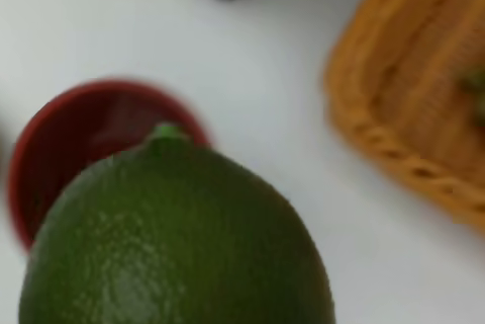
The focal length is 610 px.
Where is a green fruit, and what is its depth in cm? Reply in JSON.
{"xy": [177, 299], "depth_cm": 8.7}
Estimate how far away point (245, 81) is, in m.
0.341
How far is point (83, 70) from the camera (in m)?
0.337
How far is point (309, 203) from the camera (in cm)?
33.3
